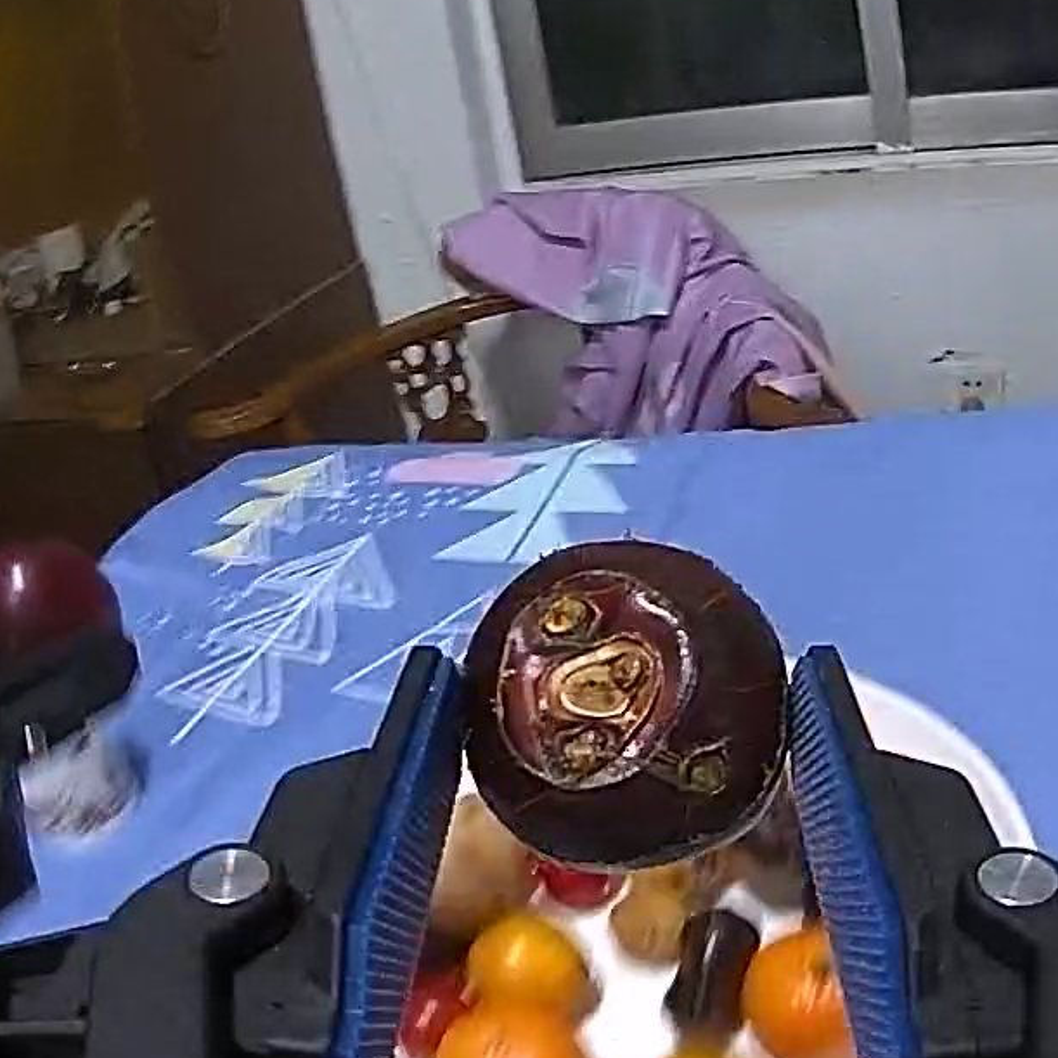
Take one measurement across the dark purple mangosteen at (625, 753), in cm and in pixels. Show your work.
Real size ≈ 3.9 cm
Endpoints: (625, 541), (625, 873)
Size in the image = 873 − 541 = 332 px
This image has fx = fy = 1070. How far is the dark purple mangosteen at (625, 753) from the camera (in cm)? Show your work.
Distance from the camera = focal length × real size ÷ size in the image = 1070 × 3.9 ÷ 332 = 12.6 cm
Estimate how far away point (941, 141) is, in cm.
143.0
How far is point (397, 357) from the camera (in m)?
1.308
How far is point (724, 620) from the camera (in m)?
0.119
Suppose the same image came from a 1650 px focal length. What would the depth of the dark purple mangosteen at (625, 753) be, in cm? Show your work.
Distance from the camera = focal length × real size ÷ size in the image = 1650 × 3.9 ÷ 332 = 19.4 cm
